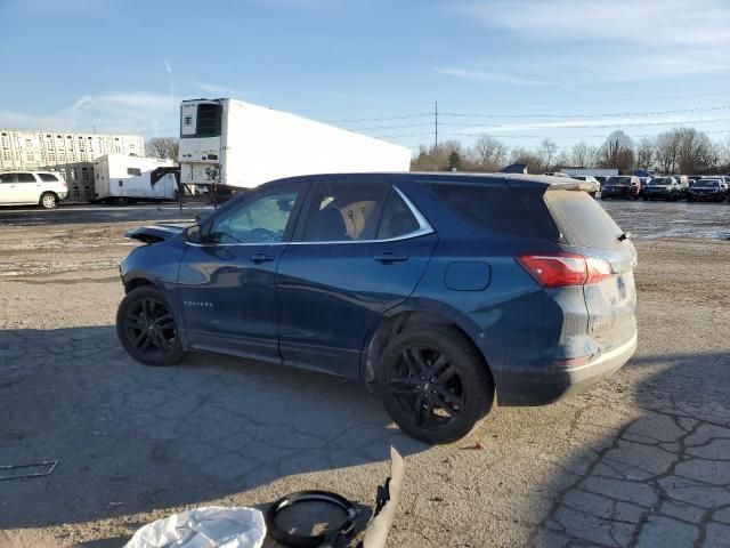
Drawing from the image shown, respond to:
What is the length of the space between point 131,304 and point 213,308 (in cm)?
107

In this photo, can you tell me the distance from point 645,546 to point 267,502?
6.10 feet

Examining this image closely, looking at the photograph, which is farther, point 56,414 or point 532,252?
point 56,414

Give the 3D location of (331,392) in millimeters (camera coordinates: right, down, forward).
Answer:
(-267, 936, 4566)

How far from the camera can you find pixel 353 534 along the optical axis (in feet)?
8.89

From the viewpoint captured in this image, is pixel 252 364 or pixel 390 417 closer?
pixel 390 417

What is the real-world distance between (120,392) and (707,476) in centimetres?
408

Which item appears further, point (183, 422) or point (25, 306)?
point (25, 306)

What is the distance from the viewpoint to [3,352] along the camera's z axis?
5480 mm

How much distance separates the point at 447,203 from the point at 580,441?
1.76m

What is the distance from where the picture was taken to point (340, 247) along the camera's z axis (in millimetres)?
4008

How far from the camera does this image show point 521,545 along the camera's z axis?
8.86ft

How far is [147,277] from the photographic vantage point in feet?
16.7

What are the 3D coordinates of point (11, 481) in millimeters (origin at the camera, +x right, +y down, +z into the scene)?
(-2003, 1175, 3270)

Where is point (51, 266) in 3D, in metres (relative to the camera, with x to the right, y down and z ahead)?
(-6.03, -0.14, 11.09)

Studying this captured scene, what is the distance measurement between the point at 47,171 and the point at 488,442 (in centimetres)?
3455

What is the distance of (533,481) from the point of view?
3.27m

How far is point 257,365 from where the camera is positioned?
5.16 meters

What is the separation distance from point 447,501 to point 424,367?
0.87 meters

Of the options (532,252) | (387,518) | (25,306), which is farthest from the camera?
(25,306)

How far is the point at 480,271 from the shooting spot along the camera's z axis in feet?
11.3

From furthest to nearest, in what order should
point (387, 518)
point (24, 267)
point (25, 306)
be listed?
point (24, 267) > point (25, 306) > point (387, 518)

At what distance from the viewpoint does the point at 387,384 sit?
379 cm
